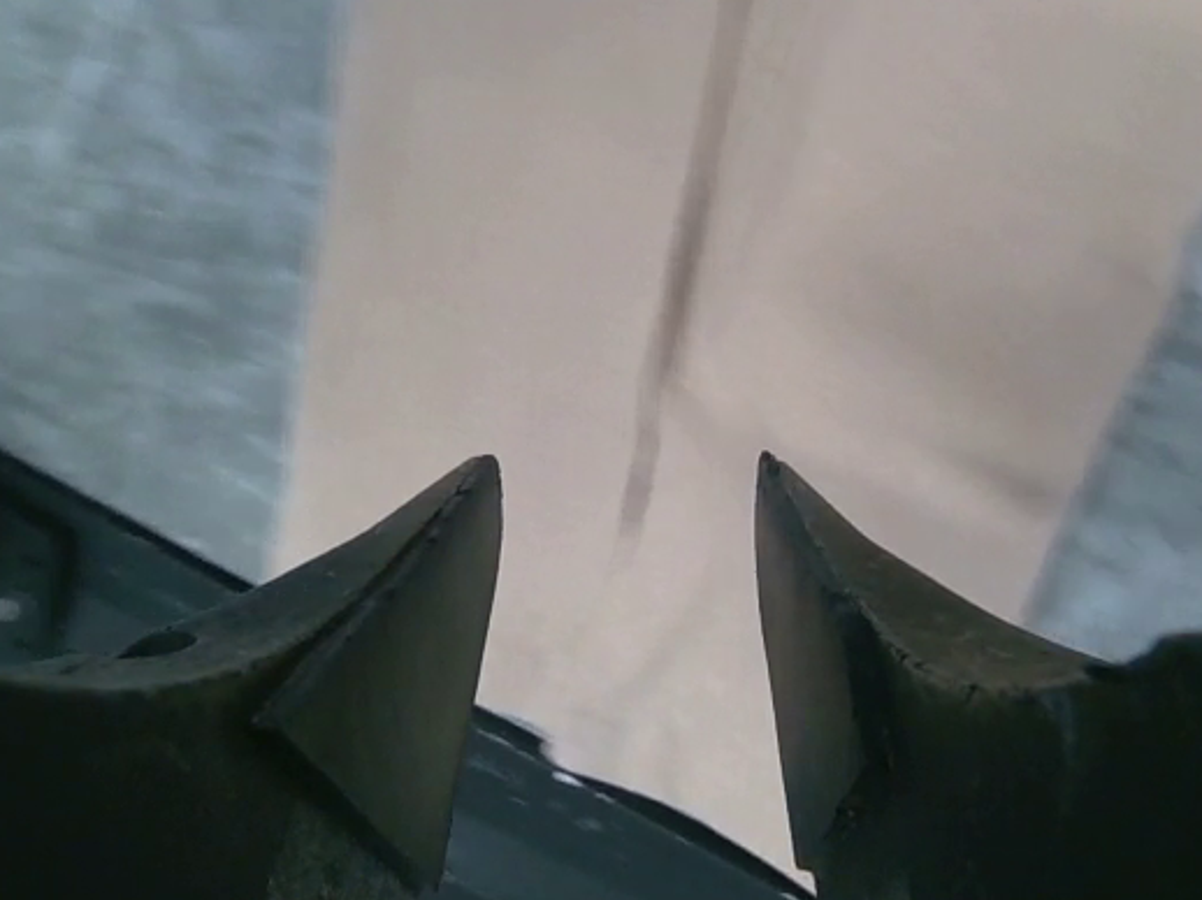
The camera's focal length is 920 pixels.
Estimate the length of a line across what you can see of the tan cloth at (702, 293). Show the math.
Physical span ≈ 23.2 cm
Edge pixels: (323, 245), (1140, 349)
Apparent span = √((1140 - 323)² + (349 - 245)²) = 824 px
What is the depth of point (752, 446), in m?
0.25
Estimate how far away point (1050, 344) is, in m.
0.22
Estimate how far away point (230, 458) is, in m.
0.32
